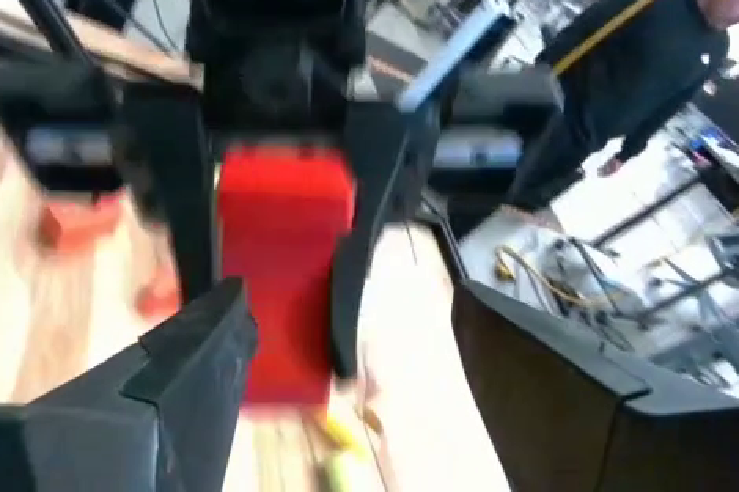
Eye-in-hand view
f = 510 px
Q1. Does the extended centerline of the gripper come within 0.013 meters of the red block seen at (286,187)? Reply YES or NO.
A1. NO

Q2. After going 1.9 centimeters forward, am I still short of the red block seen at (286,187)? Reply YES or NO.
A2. NO

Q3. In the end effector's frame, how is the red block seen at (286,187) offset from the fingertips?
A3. left 0.015 meters, up 0.022 meters and forward 0.009 meters

